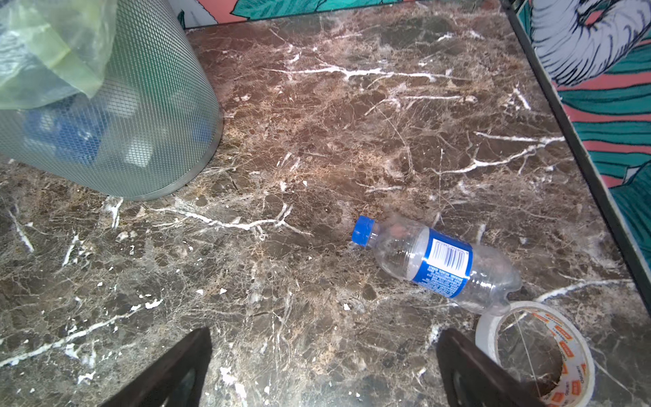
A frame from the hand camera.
(1) Does the gripper overshoot the tape roll with its fingertips when it advances 4 inches in its pointing direction?
Solution: Yes.
(2) which way do i move the gripper sideways to get away from the blue cap at pixel 365,224?
Solution: Left.
(3) Keeping the tape roll where it is, which way must the bottle be moved to reach it, right or left?
Solution: Right.
(4) Tell me if the tape roll is up or down from the blue cap at pixel 365,224 in this photo.
Solution: Down.
(5) in the picture, is the tape roll down or up relative to the bottle?
Solution: Down.
(6) Would going 8 inches forward take the gripper's fingertips beyond the bottle?
Solution: Yes.
